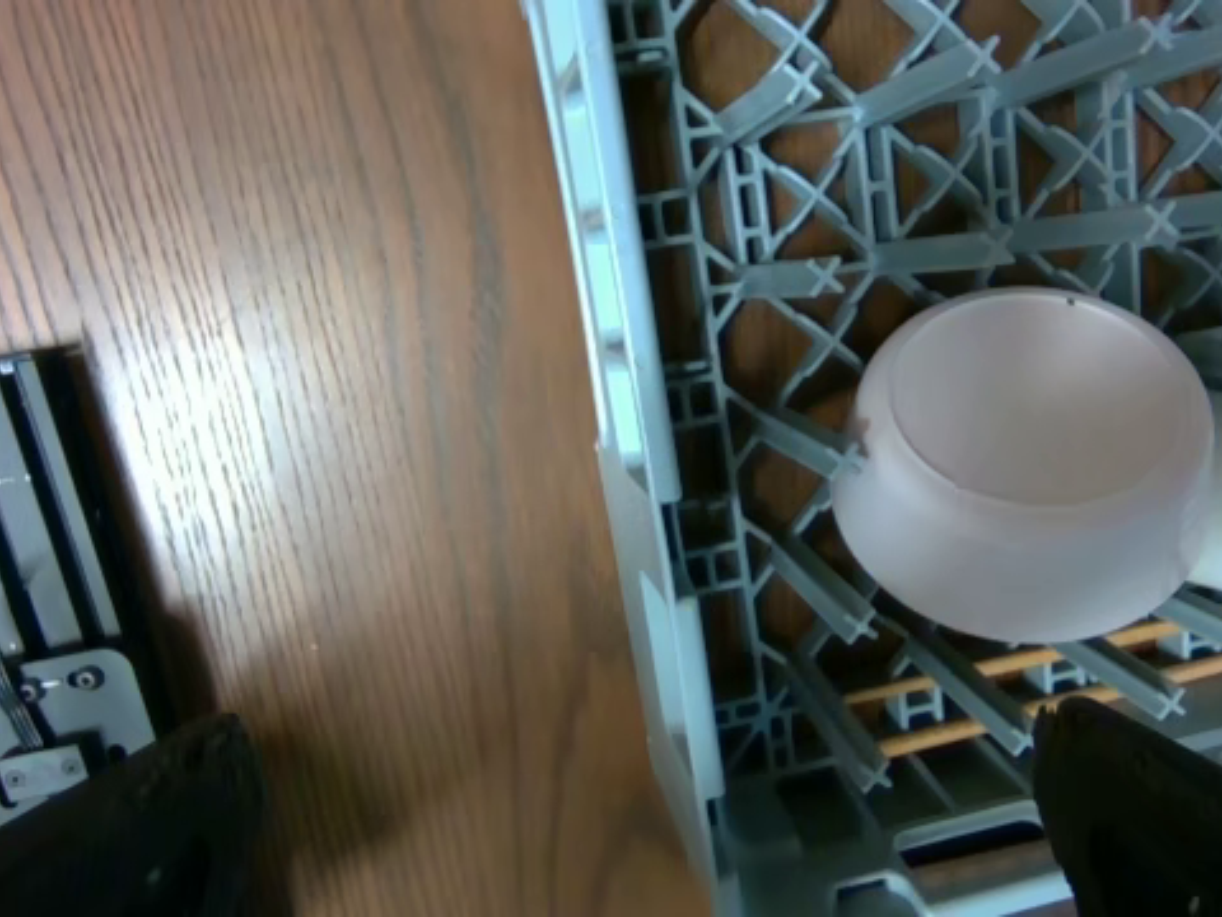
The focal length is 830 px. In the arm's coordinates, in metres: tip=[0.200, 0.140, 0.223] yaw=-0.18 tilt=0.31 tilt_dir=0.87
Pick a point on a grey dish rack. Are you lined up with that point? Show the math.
Grey dish rack: pixel (884, 207)
Where the gripper would land: (537, 437)
Offset right in the picture ≈ 0.128 m
Offset up in the picture ≈ 0.087 m
Picture right, in the arm's axes = (cos(yaw), sin(yaw)) = (cos(-0.18), sin(-0.18)) = (0.984, -0.179)
Picture up, in the arm's axes = (-sin(yaw), cos(yaw)) = (0.179, 0.984)
Move = offset right × picture right + offset up × picture up = 0.128 × (0.984, -0.179) + 0.087 × (0.179, 0.984) = (0.142, 0.063) m
Goal = tip + move = (0.200, 0.140) + (0.142, 0.063) = (0.342, 0.203) m
Distance to move = √(0.142² + 0.063²) = 0.155 m
Lined up (within 0.02 m)? 0.155 ≥ 0.02, so no
